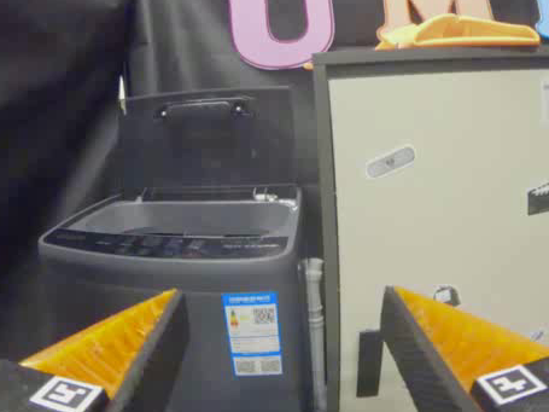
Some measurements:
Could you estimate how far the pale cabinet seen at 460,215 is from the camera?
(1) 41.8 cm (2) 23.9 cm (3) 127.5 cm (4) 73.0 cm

1

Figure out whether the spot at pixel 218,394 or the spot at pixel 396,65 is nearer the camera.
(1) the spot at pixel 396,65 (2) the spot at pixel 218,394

1

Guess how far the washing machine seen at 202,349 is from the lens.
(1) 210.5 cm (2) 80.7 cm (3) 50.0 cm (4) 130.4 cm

3

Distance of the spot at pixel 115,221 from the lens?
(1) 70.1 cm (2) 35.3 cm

1

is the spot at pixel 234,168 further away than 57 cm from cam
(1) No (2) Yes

2

